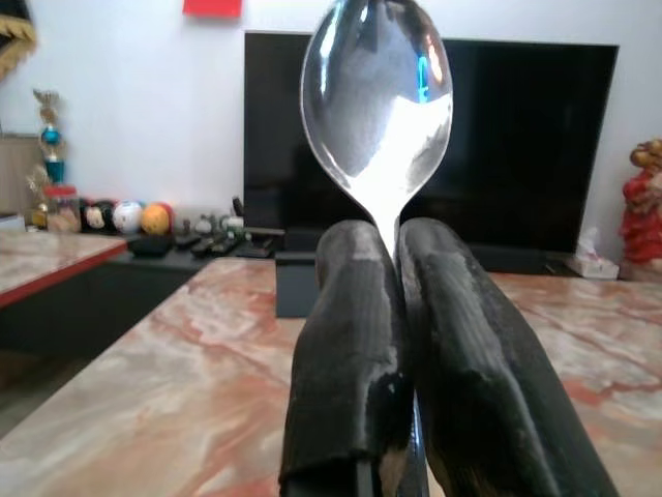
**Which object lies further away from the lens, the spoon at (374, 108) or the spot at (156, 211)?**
The spot at (156, 211) is the farther one.

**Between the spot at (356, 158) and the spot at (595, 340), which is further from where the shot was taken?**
The more distant is the spot at (595, 340).

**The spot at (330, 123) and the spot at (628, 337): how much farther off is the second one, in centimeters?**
Something like 40.4 centimeters.

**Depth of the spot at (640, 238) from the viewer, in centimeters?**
About 121.8 centimeters.

